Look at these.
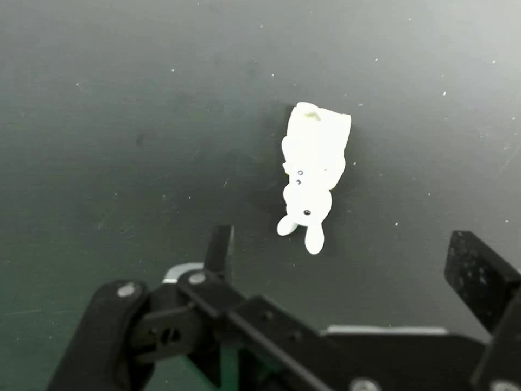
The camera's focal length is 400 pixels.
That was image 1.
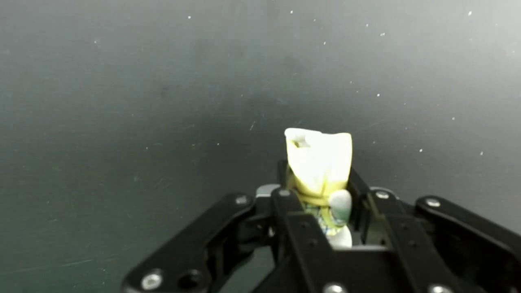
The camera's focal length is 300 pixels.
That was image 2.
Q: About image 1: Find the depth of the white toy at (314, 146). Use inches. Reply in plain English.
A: I'd say 10.1 inches.
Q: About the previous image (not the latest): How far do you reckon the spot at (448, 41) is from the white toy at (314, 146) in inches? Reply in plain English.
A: ~4.1 inches
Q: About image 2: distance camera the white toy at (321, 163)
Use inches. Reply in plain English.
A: Approximately 6.3 inches.
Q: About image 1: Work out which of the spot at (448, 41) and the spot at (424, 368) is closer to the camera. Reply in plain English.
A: The spot at (424, 368) is the nearer one.
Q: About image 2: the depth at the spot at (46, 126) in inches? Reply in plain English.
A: 8.8 inches, roughly.
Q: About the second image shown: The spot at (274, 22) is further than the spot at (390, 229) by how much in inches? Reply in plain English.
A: It's 3.8 inches deeper.
